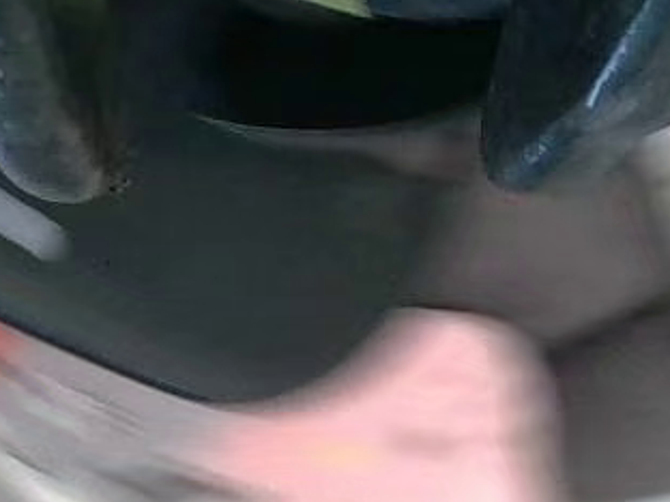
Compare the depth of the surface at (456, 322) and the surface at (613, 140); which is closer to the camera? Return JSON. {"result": "surface at (613, 140)"}
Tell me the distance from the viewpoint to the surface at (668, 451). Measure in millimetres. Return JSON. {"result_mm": 964}
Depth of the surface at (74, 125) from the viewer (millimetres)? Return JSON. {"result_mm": 80}
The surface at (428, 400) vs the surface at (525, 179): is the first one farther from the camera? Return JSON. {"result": true}
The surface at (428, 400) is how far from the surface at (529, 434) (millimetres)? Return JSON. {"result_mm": 140}
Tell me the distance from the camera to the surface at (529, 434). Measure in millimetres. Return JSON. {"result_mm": 948}
